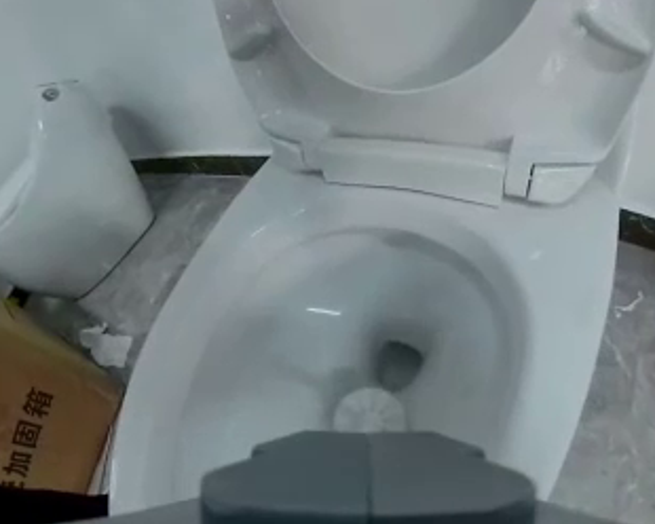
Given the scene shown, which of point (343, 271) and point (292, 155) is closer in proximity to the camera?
point (292, 155)

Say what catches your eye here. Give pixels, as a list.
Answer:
- pale disc (368,410)

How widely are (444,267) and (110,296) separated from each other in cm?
111.4

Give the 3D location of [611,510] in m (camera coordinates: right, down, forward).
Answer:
(0.466, 0.389, 0.300)

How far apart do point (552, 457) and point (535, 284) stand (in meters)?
0.123

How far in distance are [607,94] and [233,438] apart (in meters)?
0.429

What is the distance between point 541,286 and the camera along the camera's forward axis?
8.05 inches

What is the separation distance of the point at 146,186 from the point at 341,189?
138.8 centimetres

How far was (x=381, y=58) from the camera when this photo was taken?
0.293 metres

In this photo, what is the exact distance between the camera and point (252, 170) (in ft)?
3.769

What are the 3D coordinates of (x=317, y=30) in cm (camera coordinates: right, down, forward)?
(-1.3, -21.4, 27.4)

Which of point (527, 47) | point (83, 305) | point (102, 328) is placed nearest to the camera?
point (527, 47)

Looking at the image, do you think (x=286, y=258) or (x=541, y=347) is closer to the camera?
(x=541, y=347)

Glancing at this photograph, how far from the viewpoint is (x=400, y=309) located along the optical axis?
0.432 meters

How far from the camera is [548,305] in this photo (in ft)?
0.638

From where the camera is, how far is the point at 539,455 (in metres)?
0.140

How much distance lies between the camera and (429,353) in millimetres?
415

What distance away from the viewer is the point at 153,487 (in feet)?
0.666
